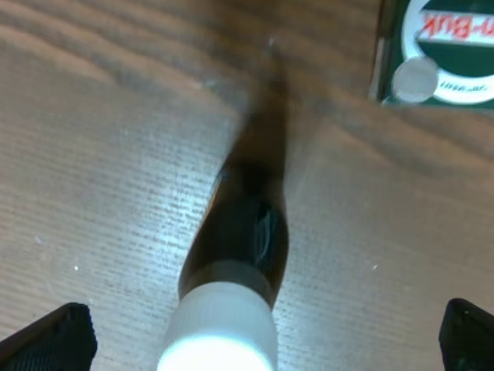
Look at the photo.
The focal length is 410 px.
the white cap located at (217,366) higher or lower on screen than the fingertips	lower
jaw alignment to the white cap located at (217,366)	0.008m to the left and 0.009m down
